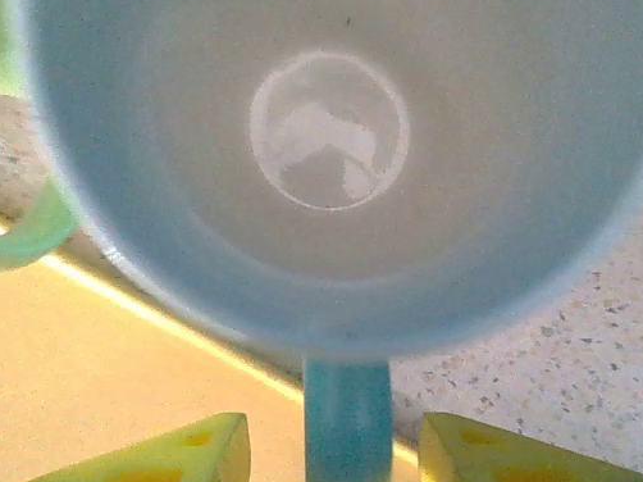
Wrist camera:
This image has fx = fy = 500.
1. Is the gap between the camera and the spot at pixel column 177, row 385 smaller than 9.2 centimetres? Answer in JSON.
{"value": false}
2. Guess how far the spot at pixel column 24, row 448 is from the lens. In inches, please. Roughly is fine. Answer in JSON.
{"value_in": 6}
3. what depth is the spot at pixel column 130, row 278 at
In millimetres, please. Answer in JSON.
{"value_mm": 159}
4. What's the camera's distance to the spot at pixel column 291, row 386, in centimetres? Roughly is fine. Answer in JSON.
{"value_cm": 16}
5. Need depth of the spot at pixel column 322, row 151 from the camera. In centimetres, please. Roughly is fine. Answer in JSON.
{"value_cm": 16}
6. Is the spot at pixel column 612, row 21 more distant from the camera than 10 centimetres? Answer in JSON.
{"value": false}
